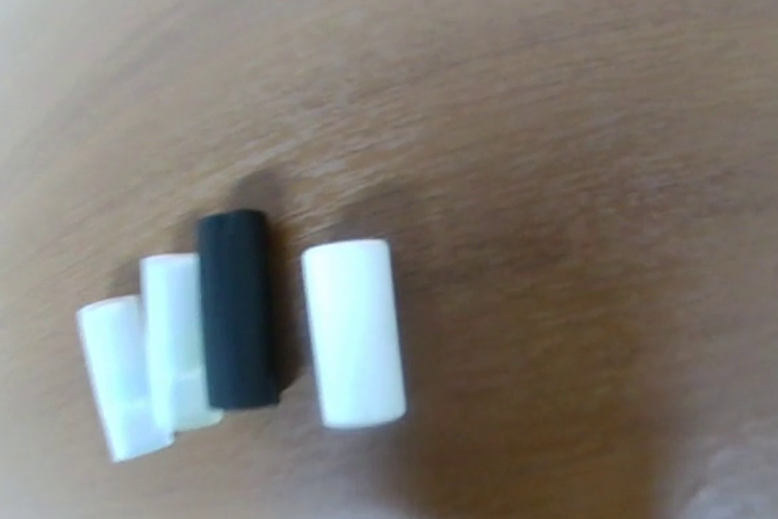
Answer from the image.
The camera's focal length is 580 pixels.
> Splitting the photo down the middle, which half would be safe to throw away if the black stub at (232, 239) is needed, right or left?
Right
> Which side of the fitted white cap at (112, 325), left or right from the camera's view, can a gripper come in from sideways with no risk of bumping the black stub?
Left
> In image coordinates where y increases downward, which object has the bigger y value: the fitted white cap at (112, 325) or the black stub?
The fitted white cap
